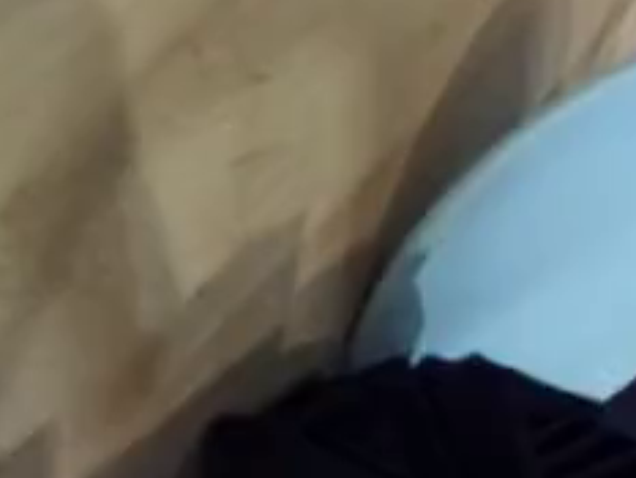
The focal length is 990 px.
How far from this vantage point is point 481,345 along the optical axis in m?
0.207

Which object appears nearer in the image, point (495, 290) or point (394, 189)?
point (394, 189)

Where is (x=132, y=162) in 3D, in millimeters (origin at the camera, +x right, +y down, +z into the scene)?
(-20, -8, 104)

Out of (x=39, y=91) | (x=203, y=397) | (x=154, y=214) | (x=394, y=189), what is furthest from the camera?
(x=394, y=189)

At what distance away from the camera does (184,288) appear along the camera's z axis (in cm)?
12.6

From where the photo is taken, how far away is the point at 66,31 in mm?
87

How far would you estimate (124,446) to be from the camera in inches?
5.02

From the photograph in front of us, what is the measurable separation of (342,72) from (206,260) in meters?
0.035

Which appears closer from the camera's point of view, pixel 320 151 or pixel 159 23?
pixel 159 23

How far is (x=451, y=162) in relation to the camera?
0.191 metres

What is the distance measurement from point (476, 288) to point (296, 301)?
0.155 feet

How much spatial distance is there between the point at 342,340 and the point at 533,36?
87mm

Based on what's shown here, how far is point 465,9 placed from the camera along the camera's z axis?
178mm

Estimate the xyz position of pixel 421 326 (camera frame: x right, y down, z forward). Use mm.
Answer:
(19, 17, 194)

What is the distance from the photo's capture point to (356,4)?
13.8 cm

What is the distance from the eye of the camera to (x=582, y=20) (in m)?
0.256

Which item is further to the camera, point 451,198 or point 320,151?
point 451,198

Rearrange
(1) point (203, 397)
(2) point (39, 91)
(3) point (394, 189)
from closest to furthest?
1. (2) point (39, 91)
2. (1) point (203, 397)
3. (3) point (394, 189)

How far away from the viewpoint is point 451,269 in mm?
192

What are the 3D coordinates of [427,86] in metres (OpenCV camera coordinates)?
(0.018, -0.026, 0.176)

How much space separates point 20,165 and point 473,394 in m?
0.107
